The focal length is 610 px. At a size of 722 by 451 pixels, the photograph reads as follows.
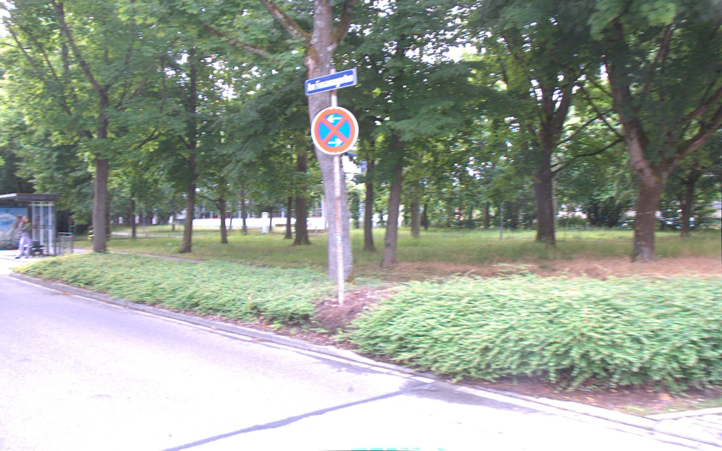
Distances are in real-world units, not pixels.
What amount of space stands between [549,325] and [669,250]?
12176mm

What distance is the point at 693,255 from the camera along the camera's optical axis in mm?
15955

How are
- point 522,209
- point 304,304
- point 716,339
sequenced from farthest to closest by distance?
point 522,209
point 304,304
point 716,339

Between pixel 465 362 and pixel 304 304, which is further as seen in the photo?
pixel 304 304

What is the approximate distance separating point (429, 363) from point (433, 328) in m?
0.34

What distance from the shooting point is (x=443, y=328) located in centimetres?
631

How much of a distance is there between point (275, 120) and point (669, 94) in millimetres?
9734

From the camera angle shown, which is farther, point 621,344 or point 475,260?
point 475,260

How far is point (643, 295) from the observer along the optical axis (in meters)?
6.07

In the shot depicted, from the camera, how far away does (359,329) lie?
7209 mm

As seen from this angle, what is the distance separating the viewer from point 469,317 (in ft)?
20.8

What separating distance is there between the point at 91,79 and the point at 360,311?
1214 centimetres

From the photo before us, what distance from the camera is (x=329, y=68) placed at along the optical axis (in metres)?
9.69

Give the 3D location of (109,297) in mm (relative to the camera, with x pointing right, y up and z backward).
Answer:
(-5361, -1505, -12664)

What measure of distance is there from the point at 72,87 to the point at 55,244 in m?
10.6

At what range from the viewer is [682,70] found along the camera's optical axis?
1259 cm

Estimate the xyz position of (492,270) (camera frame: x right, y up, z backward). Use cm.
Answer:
(299, -111, -1447)

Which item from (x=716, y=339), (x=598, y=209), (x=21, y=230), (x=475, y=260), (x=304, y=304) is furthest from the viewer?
(x=598, y=209)

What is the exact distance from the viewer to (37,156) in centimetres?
3168

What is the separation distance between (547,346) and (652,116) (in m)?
8.99

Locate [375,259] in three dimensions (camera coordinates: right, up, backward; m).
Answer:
(0.27, -1.15, -19.39)

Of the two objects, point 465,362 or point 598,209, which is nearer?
point 465,362

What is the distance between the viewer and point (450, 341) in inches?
239
